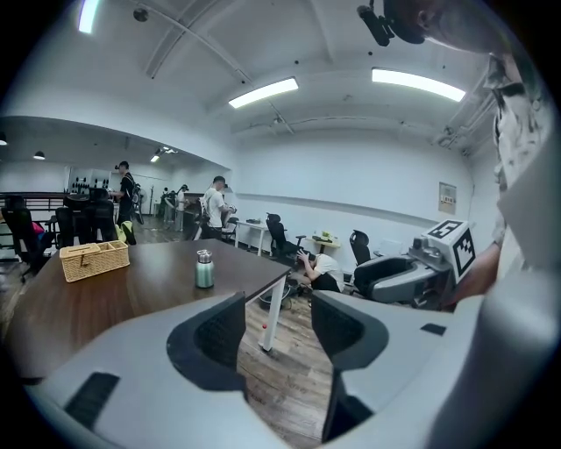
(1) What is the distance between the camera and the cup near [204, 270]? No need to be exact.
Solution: Its depth is about 45 centimeters.
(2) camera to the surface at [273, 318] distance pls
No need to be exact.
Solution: Approximately 84 centimeters.
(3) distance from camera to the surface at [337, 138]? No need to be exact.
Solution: Depth: 249 centimeters.
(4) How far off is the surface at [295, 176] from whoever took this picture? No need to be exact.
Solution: Somewhere near 293 centimeters.
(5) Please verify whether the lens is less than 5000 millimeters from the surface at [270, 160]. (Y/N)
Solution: Y
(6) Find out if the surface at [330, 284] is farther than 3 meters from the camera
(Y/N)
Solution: N
